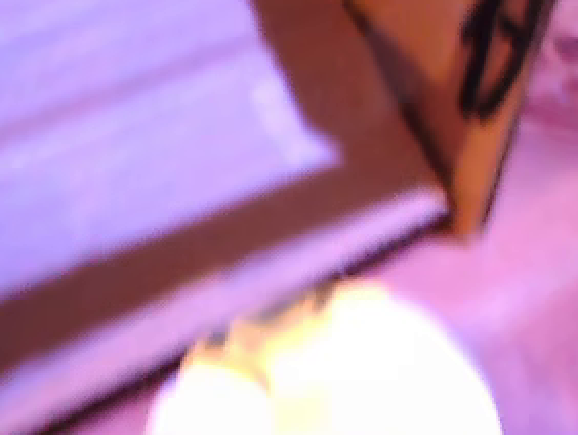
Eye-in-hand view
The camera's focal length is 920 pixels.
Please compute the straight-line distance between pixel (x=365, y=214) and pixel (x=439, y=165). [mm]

About 22 millimeters apart.

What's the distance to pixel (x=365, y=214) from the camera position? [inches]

The depth is 8.2 inches.

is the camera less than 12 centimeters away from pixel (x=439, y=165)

No

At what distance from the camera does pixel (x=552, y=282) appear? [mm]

The depth is 207 millimeters.

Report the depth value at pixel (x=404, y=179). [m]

Roughly 0.214 meters from the viewpoint.

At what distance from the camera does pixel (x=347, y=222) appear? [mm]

Its depth is about 207 millimeters.

